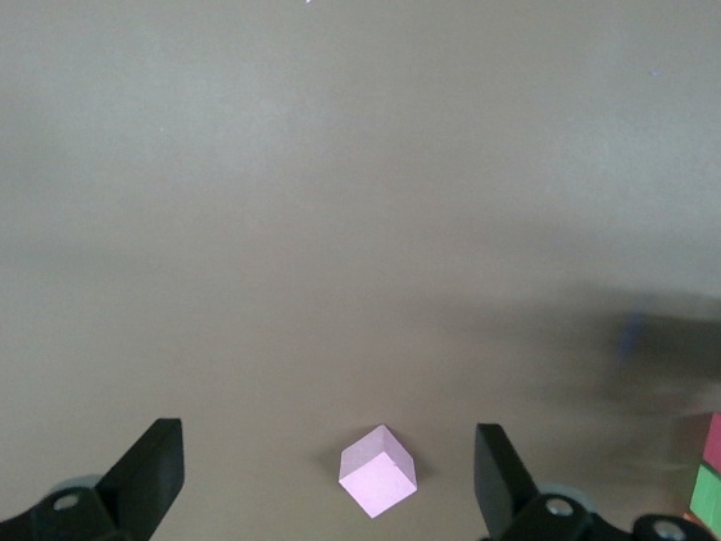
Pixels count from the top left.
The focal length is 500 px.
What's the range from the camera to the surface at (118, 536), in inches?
3.6 inches from the camera.

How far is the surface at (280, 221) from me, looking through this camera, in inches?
The camera is 21.6 inches from the surface at (280, 221).

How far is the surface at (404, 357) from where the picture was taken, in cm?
Maybe 57.6 centimeters.

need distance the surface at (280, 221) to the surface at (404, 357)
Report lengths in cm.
About 21.0 centimeters apart.

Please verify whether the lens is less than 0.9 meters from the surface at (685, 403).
yep

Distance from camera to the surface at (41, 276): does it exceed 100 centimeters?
nope

